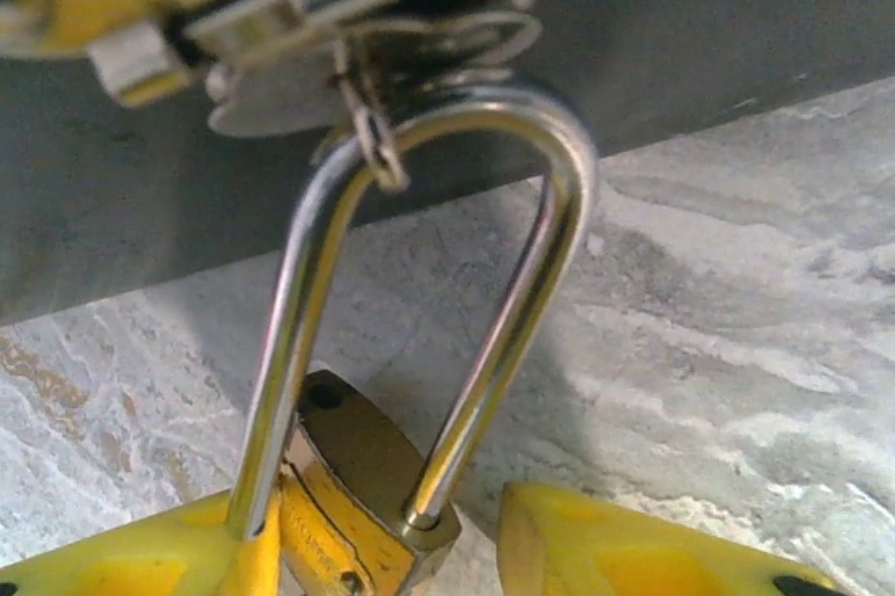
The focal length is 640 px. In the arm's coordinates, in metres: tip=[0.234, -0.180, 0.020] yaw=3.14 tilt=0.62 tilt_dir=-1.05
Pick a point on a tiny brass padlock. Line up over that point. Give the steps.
Tiny brass padlock: pixel (363, 565)
Going straight down, the gripper lands at: (389, 518)
Offset right in the image ≈ 0.001 m
Offset up in the image ≈ -0.002 m
Image right, in the arm's axes = (cos(yaw), sin(yaw)) = (cos(3.14), sin(3.14)) = (-1.000, 0.002)
Image up, in the arm's axes = (-sin(yaw), cos(yaw)) = (-0.002, -1.000)
Move = offset right · image right + offset up · image up = 0.001 · (-1.000, 0.002) + (-0.002) · (-0.002, -1.000) = (-0.001, 0.002) m
New position = tip + move = (0.234, -0.180) + (-0.001, 0.002) = (0.233, -0.178) m
Length of the move = √((-0.001)² + 0.002²) = 0.002 m
Lined up before moving (within 0.02 m)? 0.002 < 0.02, so yes
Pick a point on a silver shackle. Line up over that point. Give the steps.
Silver shackle: pixel (472, 100)
Going straight down, the gripper lands at: (389, 518)
Offset right in the image ≈ 0.025 m
Offset up in the image ≈ 0.041 m
Image right, in the arm's axes = (cos(yaw), sin(yaw)) = (cos(3.14), sin(3.14)) = (-1.000, 0.002)
Image up, in the arm's axes = (-sin(yaw), cos(yaw)) = (-0.002, -1.000)
Move = offset right · image right + offset up · image up = 0.025 · (-1.000, 0.002) + 0.041 · (-0.002, -1.000) = (-0.025, -0.041) m
New position = tip + move = (0.234, -0.180) + (-0.025, -0.041) = (0.209, -0.221) m
Length of the move = √((-0.025)² + (-0.041)²) = 0.048 m
Lined up before moving (within 0.02 m)? 0.048 ≥ 0.02, so no
